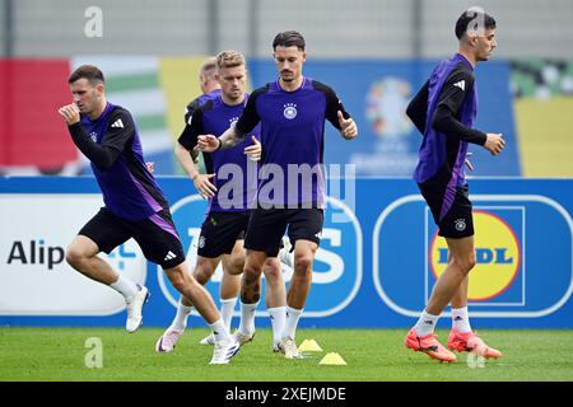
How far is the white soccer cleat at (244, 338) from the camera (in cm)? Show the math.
Edge pixels: (233, 336), (254, 336)
Physical span ≈ 16.8 cm
Span in the image = 254 - 233 = 21 px
Focal length ≈ 2690 px
Depth = focal length * physical span / span in the image = 2690 * 16.8 / 21 = 2152.0 cm
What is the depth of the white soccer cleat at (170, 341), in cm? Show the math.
Edge pixels: (175, 329), (160, 352)
Physical span ≈ 21.6 cm
Span in the image = sqrt((175 - 160)^2 + (352 - 329)^2) = 27 px
Depth = focal length * physical span / span in the image = 2690 * 21.6 / 27 = 2152.0 cm
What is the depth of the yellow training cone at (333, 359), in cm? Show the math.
Edge pixels: (319, 362), (346, 363)
Physical span ≈ 19.7 cm
Span in the image = sqrt((346 - 319)^2 + (363 - 362)^2) = 27 px
Depth = focal length * physical span / span in the image = 2690 * 19.7 / 27 = 1962.7 cm
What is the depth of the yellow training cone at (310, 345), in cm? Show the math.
Edge pixels: (298, 348), (322, 348)
Physical span ≈ 18.5 cm
Span in the image = 322 - 298 = 24 px
Depth = focal length * physical span / span in the image = 2690 * 18.5 / 24 = 2073.5 cm
